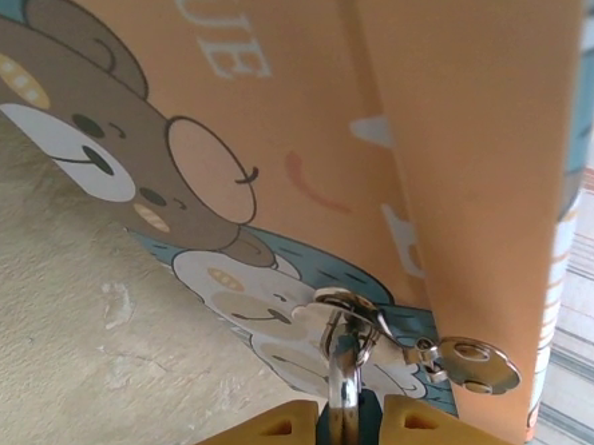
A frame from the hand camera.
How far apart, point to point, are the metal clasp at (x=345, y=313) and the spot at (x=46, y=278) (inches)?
3.0
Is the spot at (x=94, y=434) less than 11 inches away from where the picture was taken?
yes
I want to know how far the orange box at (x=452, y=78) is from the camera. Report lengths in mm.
43
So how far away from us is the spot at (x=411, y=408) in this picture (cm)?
8.4
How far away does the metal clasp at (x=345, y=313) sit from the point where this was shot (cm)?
8.7
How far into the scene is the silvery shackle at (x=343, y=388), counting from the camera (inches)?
3.1
